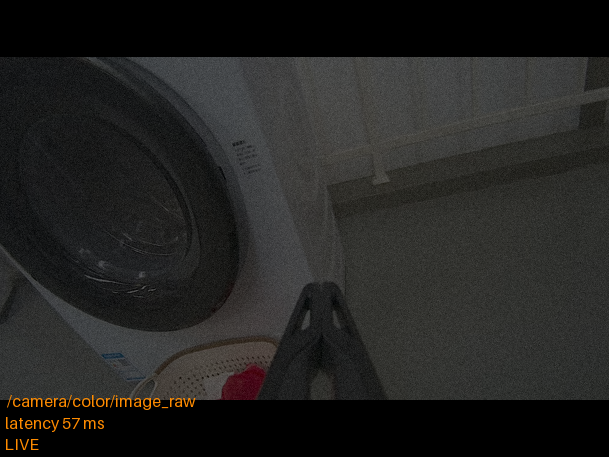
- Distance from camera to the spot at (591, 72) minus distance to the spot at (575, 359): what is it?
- 21.9 in
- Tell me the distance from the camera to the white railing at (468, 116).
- 47.1 in
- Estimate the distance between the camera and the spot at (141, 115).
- 14.6 in
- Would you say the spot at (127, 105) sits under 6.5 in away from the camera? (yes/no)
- no
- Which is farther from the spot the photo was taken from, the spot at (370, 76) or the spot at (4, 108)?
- the spot at (370, 76)
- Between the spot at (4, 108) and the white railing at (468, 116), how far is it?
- 54.3 in
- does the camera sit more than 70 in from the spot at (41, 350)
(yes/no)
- no
